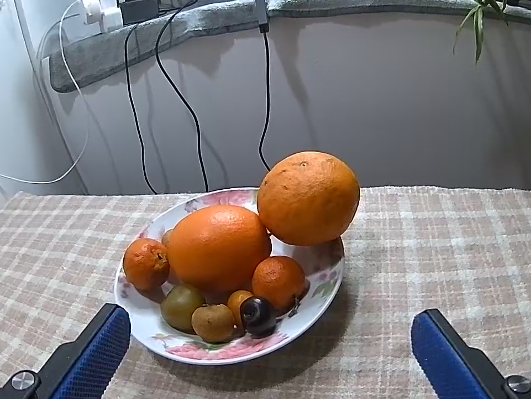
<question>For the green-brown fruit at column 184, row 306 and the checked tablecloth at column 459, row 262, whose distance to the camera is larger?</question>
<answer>The checked tablecloth.</answer>
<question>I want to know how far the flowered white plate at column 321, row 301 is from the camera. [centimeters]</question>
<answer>Approx. 21.1 centimeters.</answer>
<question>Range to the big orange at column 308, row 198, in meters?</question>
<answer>Approx. 0.214 meters.</answer>
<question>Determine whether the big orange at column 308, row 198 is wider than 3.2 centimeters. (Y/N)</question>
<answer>Y.</answer>
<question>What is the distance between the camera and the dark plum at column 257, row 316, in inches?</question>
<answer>Approx. 7.9 inches.</answer>
